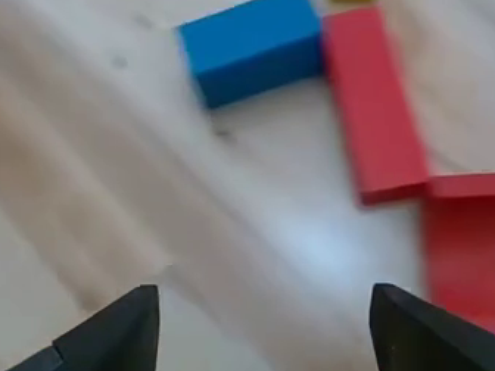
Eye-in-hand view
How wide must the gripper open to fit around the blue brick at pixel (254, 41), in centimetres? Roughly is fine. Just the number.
4
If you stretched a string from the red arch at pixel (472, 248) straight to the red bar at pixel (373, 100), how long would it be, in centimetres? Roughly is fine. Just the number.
7
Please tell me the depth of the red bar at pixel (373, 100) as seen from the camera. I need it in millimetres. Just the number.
202
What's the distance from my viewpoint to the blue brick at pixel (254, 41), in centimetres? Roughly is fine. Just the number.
21
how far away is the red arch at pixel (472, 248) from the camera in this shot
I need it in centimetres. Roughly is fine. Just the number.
18
